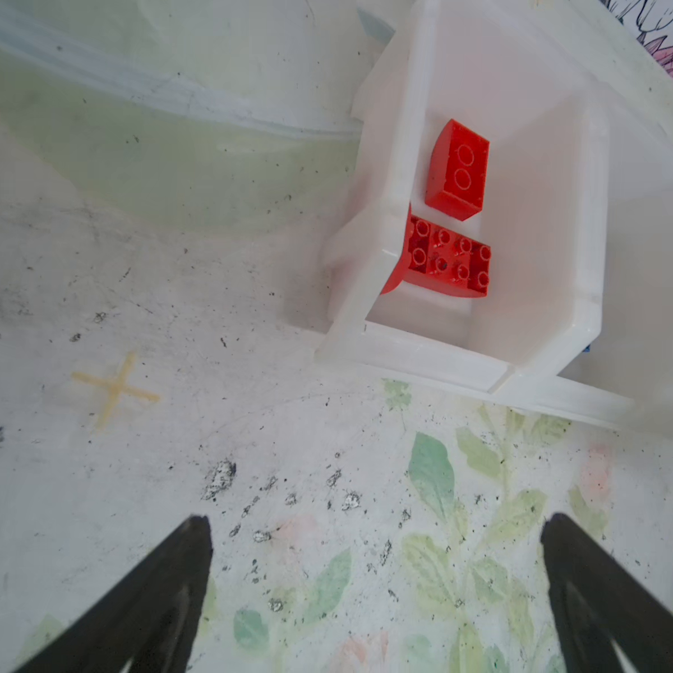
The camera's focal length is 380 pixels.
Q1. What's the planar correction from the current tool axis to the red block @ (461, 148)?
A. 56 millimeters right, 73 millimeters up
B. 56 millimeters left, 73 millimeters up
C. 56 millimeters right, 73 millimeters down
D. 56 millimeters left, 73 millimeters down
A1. A. 56 millimeters right, 73 millimeters up

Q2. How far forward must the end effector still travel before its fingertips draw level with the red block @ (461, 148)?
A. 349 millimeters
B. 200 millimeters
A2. B. 200 millimeters

